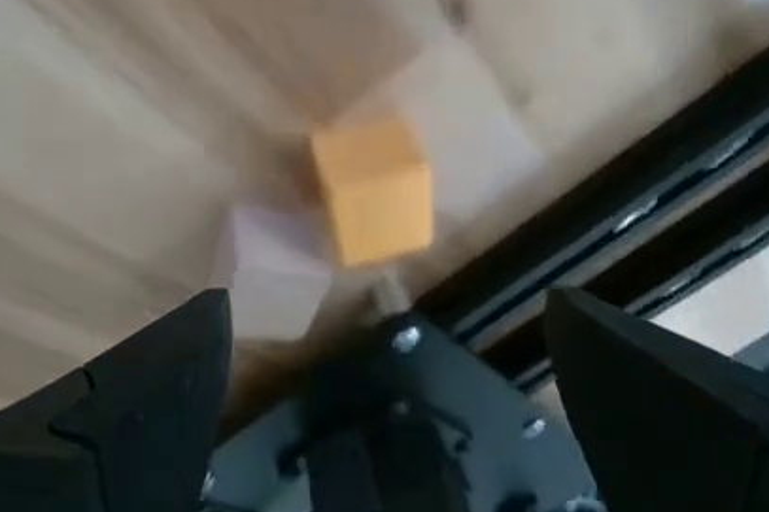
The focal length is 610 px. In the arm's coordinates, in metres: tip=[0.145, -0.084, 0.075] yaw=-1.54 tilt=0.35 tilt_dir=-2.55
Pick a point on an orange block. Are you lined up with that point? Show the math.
Orange block: at (373, 169)
Spot straight below the gripper: (314, 85)
Error right in the image ≈ 0.013 m
Error up in the image ≈ -0.015 m
Image right, in the arm's axes = (cos(yaw), sin(yaw)) = (cos(-1.54), sin(-1.54)) = (0.031, -1.000)
Image up, in the arm's axes = (-sin(yaw), cos(yaw)) = (1.000, 0.031)
Move = error right * image right + error up * image up = 0.013 * (0.031, -1.000) + (-0.015) * (1.000, 0.031) = (-0.015, -0.013) m
Goal = tip + move = (0.145, -0.084) + (-0.015, -0.013) = (0.130, -0.097) m
Distance to move = sqrt((-0.015)^2 + (-0.013)^2) = 0.01985 m
Lined up (within 0.02 m)? 0.01985 < 0.02, so yes
